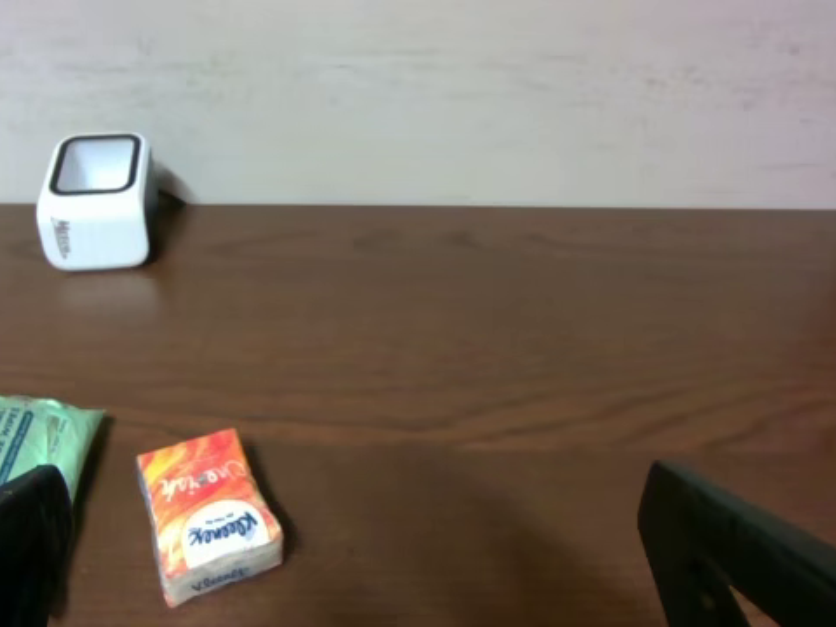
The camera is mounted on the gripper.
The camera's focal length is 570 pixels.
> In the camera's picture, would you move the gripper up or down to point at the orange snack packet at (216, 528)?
Down, in the camera frame.
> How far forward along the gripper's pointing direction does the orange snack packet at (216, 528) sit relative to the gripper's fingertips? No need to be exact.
The orange snack packet at (216, 528): 11 cm.
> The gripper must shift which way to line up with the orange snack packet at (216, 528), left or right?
Confirmed: left.
